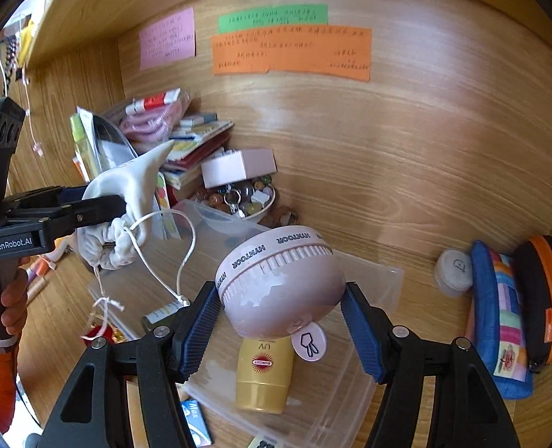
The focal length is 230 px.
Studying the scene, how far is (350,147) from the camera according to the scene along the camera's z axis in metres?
0.25

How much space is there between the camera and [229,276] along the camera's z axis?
0.09 metres

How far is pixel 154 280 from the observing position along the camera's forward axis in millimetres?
264

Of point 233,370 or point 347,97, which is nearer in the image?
point 233,370

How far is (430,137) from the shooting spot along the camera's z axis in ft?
0.64

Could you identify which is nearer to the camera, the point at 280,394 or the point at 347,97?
the point at 280,394

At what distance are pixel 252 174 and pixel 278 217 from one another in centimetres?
9.0

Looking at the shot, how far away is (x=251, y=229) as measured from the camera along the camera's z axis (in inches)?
9.23

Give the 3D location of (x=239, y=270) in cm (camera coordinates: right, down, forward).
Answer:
(-1.5, 1.9, 9.2)

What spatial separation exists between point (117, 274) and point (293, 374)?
0.885 ft

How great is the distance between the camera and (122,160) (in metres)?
0.27

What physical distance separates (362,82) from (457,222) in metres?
0.21

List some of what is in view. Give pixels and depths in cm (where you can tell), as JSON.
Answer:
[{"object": "white round container", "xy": [455, 270], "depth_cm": 22.3}, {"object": "small pink box", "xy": [242, 167], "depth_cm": 25.2}, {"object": "round pink jar", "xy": [279, 283], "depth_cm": 8.6}, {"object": "clear plastic tray", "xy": [357, 383]}, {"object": "yellow sunscreen tube", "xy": [264, 376], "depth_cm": 15.4}]

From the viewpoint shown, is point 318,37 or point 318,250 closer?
point 318,250

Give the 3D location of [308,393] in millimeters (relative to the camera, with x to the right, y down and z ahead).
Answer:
(29, 153, 163)

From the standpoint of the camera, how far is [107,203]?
13.2 centimetres

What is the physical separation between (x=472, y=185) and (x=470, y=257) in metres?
0.10

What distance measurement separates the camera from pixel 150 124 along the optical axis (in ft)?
0.82
